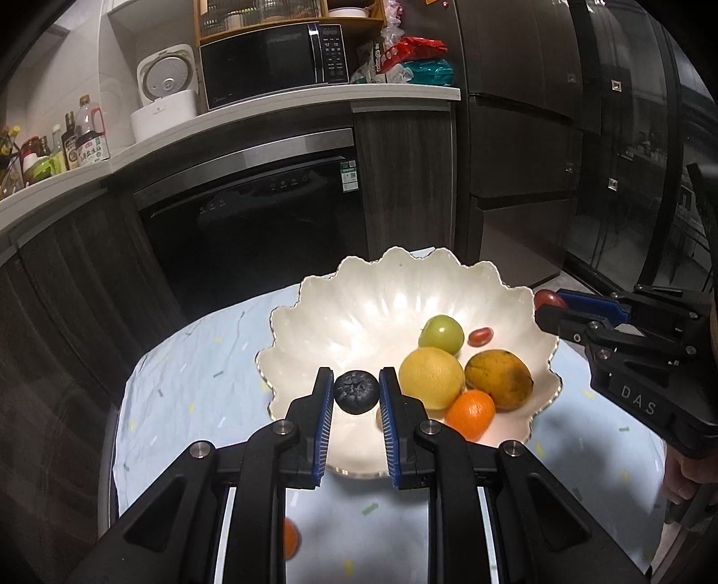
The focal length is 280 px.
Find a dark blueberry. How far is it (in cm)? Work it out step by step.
Location: (357, 391)
Edge pixels: (356, 369), (356, 415)
Size in the image = 415 − 369 = 46 px
Actual size ≈ 2.0 cm
Depth = focal length × actual size ÷ size in the image = 280 × 2.0 ÷ 46 = 12.2 cm
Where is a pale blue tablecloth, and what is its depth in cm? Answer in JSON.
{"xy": [202, 373], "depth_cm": 30.7}
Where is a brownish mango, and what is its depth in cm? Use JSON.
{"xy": [498, 380], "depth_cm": 20.8}
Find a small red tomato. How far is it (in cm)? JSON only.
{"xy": [481, 335], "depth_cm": 28.4}
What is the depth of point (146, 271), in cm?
57.8
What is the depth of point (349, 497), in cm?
18.9
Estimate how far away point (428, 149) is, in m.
0.702
